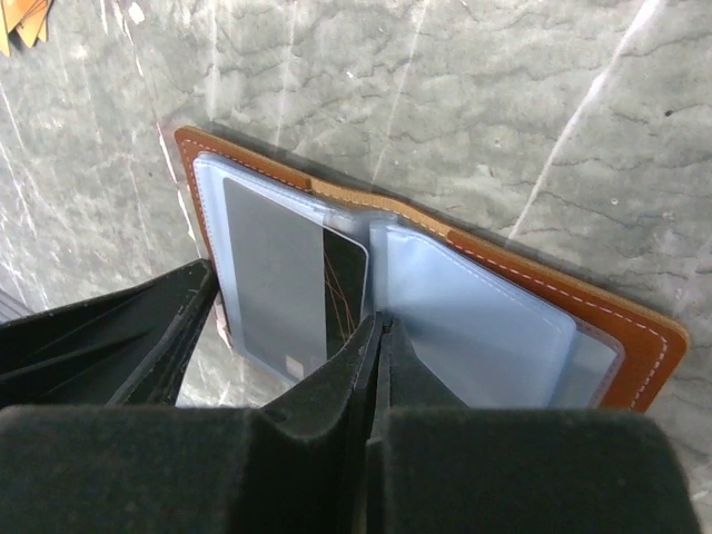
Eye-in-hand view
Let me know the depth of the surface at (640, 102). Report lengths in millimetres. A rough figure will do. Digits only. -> 83
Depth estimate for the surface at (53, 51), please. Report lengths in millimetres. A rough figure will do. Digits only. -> 207
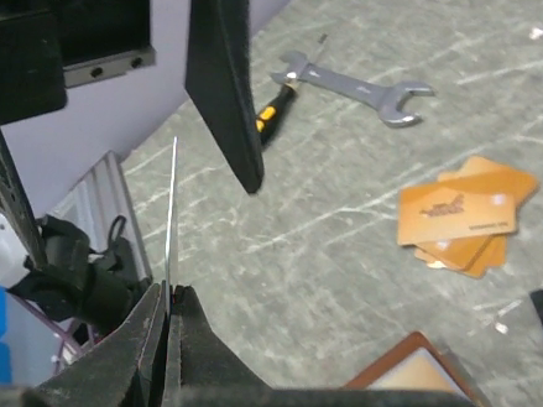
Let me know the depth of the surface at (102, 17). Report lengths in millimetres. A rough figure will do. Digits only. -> 225
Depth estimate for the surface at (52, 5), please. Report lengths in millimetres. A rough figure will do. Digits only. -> 208
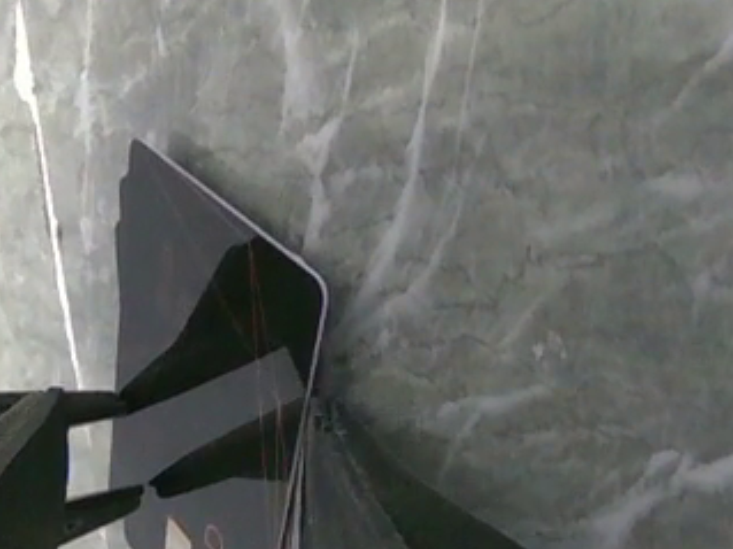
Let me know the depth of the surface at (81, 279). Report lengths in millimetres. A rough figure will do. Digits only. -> 209
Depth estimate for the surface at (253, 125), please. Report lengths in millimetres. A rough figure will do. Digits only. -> 152
